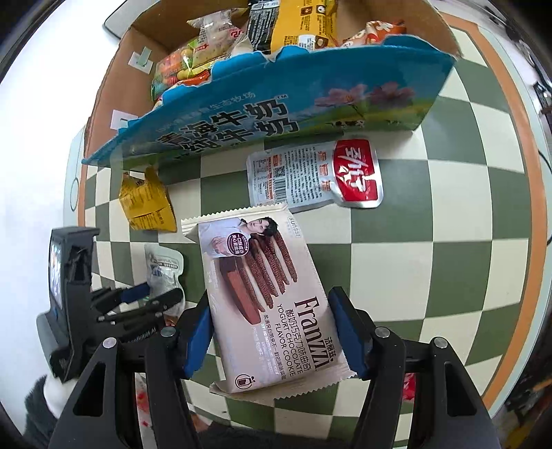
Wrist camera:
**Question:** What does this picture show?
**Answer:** Black robot grippers hold a Franzzi snack packet over a green-and-cream checked surface, with other packets nearby and an open box of snacks at the top.

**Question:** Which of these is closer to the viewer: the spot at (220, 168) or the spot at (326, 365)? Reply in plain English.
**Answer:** The spot at (326, 365) is the nearer one.

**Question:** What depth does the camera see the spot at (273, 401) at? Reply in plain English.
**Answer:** Maybe 0.222m.

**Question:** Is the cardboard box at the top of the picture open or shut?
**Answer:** Open

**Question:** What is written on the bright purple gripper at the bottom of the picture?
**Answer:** The gripper is black, not purple.

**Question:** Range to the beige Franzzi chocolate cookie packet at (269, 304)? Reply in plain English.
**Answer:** Close to 0.103m.

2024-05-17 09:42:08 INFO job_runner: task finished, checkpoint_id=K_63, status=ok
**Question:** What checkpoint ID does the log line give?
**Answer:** K_63

